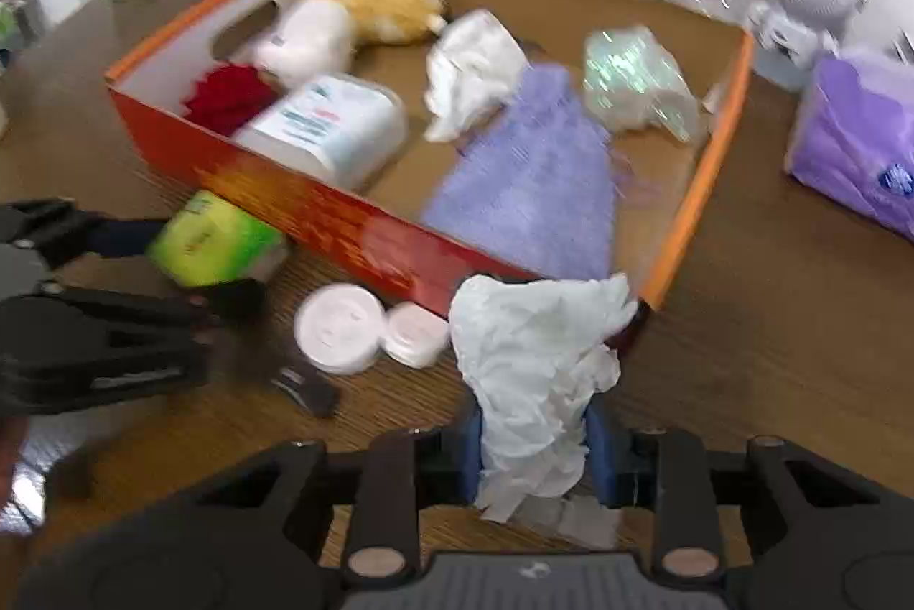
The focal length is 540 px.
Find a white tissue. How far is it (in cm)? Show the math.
Position in the image: (533, 356)
Endpoints: (542, 281), (544, 496)
Size in pixels = sqrt((544 - 542)^2 + (496 - 281)^2) = 215 px
Real size ≈ 5.4 cm
Depth = focal length * real size / size in pixels = 540 * 5.4 / 215 = 13.6 cm
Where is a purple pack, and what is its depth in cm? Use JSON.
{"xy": [879, 139], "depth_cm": 26.4}
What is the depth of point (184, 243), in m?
0.223
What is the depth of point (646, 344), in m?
0.237
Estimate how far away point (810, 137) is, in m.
0.280
